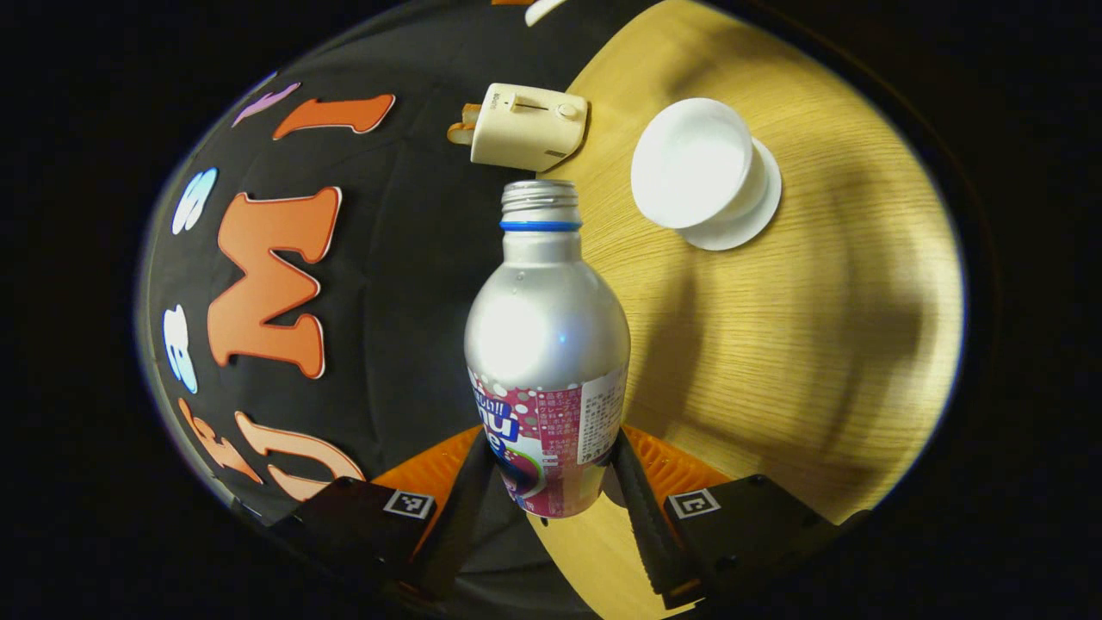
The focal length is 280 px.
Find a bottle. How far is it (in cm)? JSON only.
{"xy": [545, 341], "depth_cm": 8.5}
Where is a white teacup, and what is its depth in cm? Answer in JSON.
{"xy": [706, 173], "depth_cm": 12.7}
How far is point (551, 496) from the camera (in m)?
0.112
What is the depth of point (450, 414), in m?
0.521
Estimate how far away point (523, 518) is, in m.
0.584
